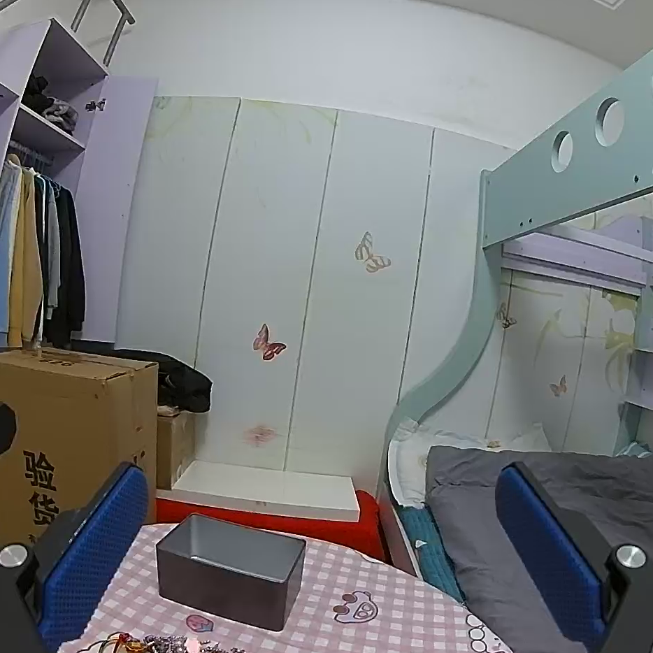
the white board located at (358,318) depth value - 159 centimeters.
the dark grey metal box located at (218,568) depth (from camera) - 37 centimeters.
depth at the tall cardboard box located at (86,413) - 88 centimeters.
